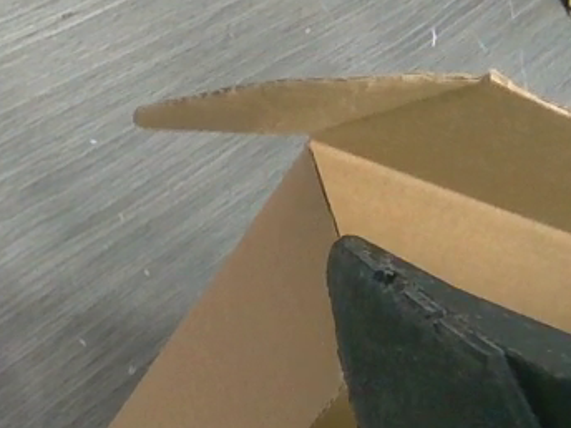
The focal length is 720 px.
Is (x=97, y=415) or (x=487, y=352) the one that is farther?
(x=97, y=415)

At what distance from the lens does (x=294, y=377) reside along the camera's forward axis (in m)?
0.175

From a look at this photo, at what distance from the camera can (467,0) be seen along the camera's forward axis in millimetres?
504

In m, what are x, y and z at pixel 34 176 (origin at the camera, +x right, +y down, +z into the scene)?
(-0.107, -0.015, 0.292)

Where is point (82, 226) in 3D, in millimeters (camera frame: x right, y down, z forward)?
(-88, 6, 301)

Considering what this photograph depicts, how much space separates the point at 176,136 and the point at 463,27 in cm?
24.2

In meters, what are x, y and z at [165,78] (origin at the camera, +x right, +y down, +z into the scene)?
(-0.059, -0.066, 0.344)

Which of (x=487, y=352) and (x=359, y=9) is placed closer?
(x=487, y=352)

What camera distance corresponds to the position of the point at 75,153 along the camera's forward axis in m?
0.306

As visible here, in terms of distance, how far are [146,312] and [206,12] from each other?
16.0 centimetres

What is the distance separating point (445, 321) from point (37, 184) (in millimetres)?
228

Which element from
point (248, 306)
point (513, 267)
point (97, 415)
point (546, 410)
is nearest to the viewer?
point (546, 410)

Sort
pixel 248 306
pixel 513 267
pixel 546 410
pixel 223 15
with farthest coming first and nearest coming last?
pixel 223 15, pixel 513 267, pixel 248 306, pixel 546 410

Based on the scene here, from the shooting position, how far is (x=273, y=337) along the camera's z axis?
17.9cm

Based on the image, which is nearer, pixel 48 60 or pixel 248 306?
pixel 248 306

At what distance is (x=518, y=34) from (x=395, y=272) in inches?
17.69

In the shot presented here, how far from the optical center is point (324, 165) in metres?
0.171

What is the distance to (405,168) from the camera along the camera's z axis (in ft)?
0.582

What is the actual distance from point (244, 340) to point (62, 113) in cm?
16.8

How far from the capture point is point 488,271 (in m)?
0.210

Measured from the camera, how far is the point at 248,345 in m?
0.185

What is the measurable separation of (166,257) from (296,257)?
0.159 metres

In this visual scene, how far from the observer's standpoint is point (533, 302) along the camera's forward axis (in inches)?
8.82
